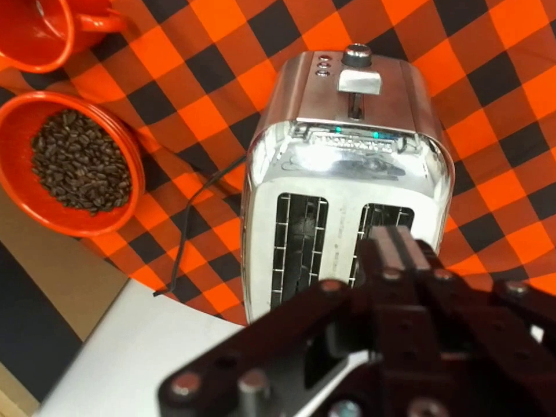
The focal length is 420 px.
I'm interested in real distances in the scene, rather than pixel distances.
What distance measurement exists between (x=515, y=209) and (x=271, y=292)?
1.021 feet

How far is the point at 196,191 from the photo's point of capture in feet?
1.73

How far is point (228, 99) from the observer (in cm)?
46.1

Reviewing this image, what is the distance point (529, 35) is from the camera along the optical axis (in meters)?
0.38

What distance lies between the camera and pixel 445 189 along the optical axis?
0.905 ft

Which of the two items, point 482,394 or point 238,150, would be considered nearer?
point 482,394

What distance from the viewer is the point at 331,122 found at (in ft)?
0.94

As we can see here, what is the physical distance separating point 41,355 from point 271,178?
2.762ft

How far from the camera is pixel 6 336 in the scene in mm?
852

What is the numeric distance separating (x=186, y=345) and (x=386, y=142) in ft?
2.54

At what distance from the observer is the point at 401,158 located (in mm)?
276

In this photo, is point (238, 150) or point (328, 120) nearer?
point (328, 120)

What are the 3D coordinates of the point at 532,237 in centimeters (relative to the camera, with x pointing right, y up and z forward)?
(30.0, -3.4, 47.9)

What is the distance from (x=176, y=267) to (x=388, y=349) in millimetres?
524

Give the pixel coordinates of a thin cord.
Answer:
(187, 207)

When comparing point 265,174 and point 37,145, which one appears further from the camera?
point 37,145

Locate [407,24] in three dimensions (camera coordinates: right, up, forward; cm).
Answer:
(12.2, 17.4, 39.3)

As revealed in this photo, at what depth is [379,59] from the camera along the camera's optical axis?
382 mm
